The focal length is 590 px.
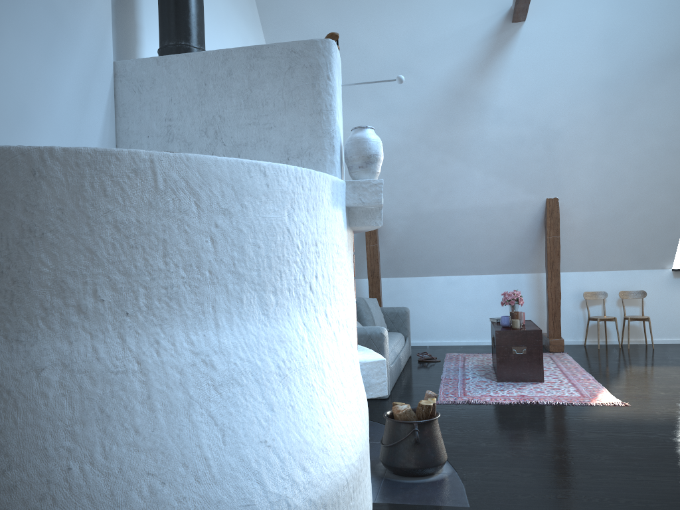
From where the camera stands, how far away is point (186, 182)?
207cm

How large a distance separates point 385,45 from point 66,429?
5306 mm

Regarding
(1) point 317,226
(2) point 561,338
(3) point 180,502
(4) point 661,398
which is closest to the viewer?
(3) point 180,502

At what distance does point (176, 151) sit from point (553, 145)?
4.85m

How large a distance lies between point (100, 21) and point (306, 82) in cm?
113

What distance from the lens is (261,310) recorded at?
2.24m

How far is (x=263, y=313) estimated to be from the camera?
7.36 feet

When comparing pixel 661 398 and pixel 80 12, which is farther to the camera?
pixel 661 398

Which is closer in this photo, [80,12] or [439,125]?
[80,12]

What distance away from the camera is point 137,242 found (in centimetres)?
197

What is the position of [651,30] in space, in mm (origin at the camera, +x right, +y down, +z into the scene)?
(3016, -2168, 5697)

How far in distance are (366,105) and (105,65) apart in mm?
3899

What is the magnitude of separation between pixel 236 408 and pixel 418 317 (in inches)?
251

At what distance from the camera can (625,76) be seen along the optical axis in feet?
19.7

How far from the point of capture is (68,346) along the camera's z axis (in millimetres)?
1854

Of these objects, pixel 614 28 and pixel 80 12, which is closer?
pixel 80 12

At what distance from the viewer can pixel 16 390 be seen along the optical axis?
1.77 meters

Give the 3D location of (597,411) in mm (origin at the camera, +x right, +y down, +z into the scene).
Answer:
(1930, 1173, 4417)

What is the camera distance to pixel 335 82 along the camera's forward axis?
296cm

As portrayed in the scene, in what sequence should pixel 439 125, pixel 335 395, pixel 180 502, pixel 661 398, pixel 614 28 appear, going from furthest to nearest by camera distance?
pixel 439 125, pixel 614 28, pixel 661 398, pixel 335 395, pixel 180 502

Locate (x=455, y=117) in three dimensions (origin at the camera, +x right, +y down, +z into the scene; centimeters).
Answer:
(128, -153, 655)

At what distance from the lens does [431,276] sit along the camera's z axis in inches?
320

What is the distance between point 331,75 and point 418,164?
4180 millimetres
